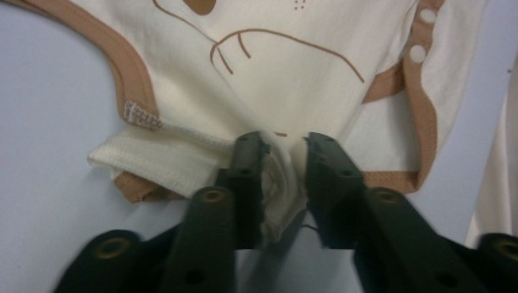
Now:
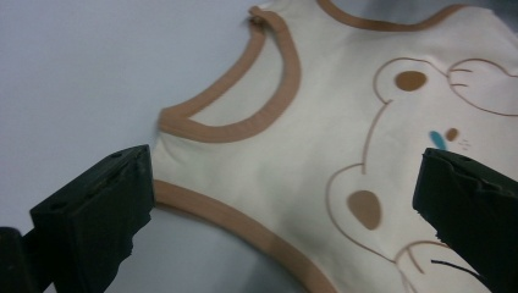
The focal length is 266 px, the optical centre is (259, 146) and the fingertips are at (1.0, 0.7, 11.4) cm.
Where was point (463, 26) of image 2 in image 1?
out of view
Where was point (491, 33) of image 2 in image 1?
out of view
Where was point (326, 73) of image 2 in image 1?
out of view
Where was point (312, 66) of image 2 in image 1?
out of view
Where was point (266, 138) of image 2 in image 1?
out of view
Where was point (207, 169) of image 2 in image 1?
out of view
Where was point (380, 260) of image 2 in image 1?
[194, 33]
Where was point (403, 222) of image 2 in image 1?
[240, 11]
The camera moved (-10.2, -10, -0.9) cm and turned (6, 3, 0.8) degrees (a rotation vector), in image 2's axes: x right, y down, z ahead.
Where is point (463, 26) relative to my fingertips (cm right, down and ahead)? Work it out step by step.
Match in image 1: out of view, so can't triangulate
Depth ~ 23.2 cm
Right of the camera ~ 18.0 cm
Down from the camera ~ -10.6 cm
From the fingertips = (right, down, depth) - fingertips = (18.0, -10.6, 23.2) - (1.0, 0.7, 11.4) = (17.0, -11.3, 11.8) cm
Between the fingers? no
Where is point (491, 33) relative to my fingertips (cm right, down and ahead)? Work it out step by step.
Match in image 1: out of view, so can't triangulate
Depth ~ 23.0 cm
Right of the camera ~ 20.3 cm
Down from the camera ~ -9.9 cm
From the fingertips = (right, down, depth) - fingertips = (20.3, -9.9, 23.0) - (1.0, 0.7, 11.4) = (19.3, -10.6, 11.6) cm
Between the fingers? no
